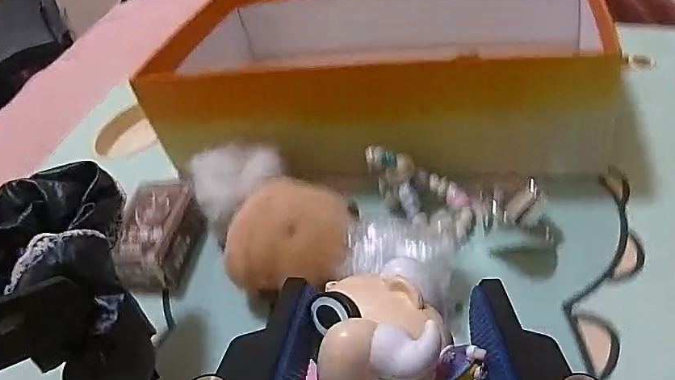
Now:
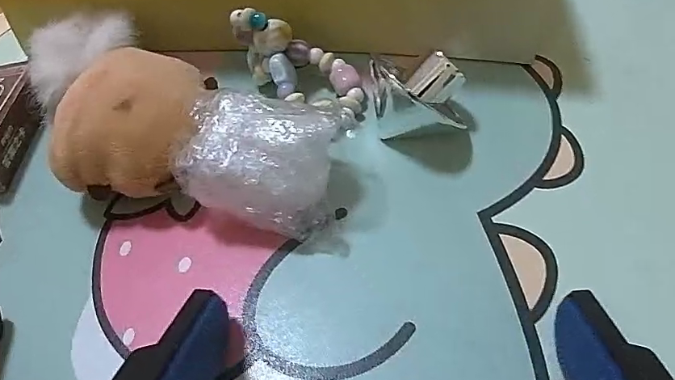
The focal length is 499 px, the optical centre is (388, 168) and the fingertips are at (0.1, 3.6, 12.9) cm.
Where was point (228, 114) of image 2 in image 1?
[375, 238]
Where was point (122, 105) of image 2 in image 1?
[287, 228]
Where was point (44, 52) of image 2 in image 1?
[206, 176]
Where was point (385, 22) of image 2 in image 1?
[487, 150]
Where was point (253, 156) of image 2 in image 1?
[396, 269]
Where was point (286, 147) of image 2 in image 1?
[420, 262]
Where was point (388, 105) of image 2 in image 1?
[493, 225]
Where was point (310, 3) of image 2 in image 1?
[425, 136]
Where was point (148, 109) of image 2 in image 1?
[307, 231]
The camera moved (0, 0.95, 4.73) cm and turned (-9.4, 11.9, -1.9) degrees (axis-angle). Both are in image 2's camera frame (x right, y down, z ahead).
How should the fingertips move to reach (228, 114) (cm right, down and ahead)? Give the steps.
Same point in image 1: (375, 238)
Lens distortion: too large to triangulate
Estimated depth ≈ 12.5 cm
Right of the camera ≈ -4.2 cm
Down from the camera ≈ -1.4 cm
From the fingertips = (right, down, depth) - fingertips = (-4.2, -1.4, 12.5) - (0.1, 3.6, 12.9) = (-4.3, -5.0, -0.4) cm
Between the fingers? no
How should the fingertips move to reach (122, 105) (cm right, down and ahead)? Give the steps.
Same point in image 1: (287, 228)
Lens distortion: too large to triangulate
Estimated depth ≈ 12.6 cm
Right of the camera ≈ -7.5 cm
Down from the camera ≈ -1.8 cm
From the fingertips = (right, down, depth) - fingertips = (-7.5, -1.8, 12.6) - (0.1, 3.6, 12.9) = (-7.6, -5.4, -0.3) cm
Between the fingers? no
